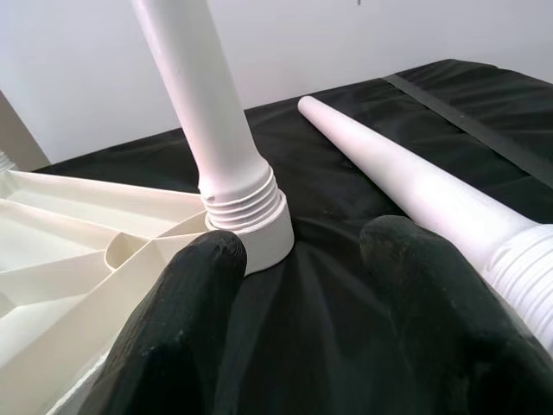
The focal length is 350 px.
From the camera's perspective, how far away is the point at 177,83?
0.544ft

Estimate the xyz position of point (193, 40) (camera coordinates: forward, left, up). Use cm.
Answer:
(15.7, 3.7, 7.4)

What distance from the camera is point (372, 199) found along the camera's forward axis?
0.815 ft

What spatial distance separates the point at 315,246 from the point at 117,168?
330 mm

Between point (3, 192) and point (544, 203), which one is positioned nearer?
point (544, 203)

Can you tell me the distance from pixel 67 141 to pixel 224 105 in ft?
1.417

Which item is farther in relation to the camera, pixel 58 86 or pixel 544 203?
pixel 58 86

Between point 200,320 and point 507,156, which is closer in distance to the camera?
point 200,320

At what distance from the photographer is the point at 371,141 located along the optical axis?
26.9 centimetres

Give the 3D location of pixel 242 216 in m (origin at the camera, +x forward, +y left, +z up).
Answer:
(0.193, 0.019, -0.007)

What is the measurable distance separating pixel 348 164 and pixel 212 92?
0.166 metres

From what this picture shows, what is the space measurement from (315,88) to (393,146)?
233mm

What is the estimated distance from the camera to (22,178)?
1.353 ft

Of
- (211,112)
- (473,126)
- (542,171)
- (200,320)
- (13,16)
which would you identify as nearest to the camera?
(200,320)

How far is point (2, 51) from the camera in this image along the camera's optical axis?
0.456 m

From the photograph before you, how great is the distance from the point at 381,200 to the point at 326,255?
69 mm

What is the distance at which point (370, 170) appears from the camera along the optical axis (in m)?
0.259

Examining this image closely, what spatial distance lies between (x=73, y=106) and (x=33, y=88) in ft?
0.184

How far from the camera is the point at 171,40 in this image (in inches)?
6.11

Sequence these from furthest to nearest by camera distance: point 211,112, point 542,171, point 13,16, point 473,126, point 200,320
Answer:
point 13,16 → point 473,126 → point 542,171 → point 211,112 → point 200,320

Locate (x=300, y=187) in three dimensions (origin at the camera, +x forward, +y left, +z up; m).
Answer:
(0.286, -0.020, 0.013)

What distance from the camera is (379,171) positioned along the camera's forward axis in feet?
0.804

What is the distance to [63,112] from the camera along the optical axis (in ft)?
1.595
